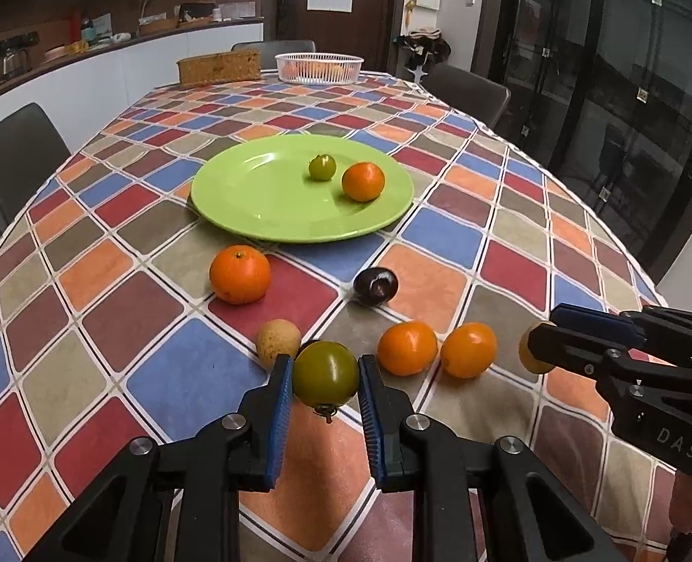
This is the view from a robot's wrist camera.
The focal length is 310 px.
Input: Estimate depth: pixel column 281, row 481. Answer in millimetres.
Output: Somewhere near 127mm.
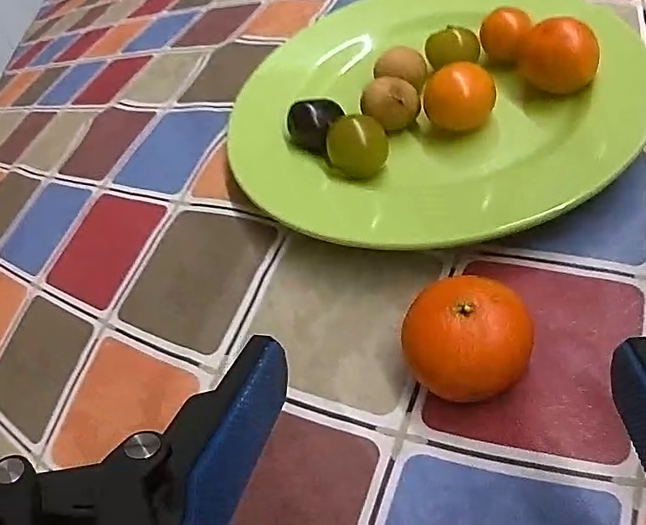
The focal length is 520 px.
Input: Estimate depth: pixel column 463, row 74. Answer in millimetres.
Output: Somewhere near 211mm.
